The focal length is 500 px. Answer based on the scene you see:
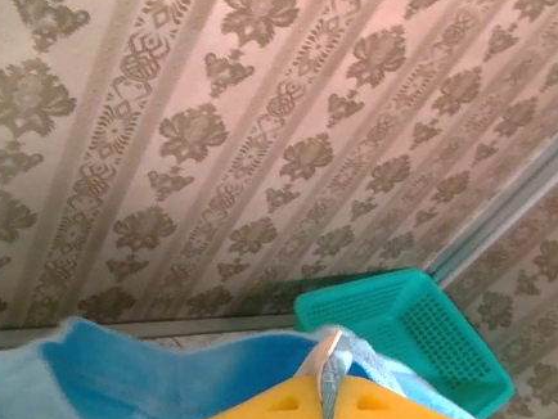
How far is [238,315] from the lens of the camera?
771 millimetres

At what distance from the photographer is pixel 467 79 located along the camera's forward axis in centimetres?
56.6

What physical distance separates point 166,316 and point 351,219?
0.29 m

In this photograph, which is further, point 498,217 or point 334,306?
point 498,217

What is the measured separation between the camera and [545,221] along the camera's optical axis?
0.77 metres

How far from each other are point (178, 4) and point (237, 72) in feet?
0.27

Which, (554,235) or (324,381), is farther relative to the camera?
(554,235)

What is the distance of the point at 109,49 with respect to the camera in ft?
1.28

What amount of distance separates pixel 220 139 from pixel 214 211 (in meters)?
0.10

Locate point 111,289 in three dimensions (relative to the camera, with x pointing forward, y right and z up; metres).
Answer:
(0.608, -0.198, -0.096)

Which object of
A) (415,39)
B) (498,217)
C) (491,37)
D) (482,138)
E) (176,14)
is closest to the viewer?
(176,14)

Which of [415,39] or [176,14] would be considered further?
[415,39]

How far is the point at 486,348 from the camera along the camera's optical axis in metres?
0.81

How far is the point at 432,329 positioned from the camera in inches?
34.19

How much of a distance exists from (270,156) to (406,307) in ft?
1.63

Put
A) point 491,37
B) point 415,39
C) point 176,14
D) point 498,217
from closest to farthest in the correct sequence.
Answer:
point 176,14 → point 415,39 → point 491,37 → point 498,217

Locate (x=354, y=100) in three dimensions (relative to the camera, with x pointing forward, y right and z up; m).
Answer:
(0.527, 0.080, 0.115)

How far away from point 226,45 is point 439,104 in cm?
28.0

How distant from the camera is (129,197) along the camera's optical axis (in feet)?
1.68

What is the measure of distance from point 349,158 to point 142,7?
0.30m

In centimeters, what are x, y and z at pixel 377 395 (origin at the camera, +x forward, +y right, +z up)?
(8.0, 1.6, -3.0)

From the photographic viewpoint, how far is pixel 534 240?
30.70 inches

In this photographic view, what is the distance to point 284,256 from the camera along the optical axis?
697 mm
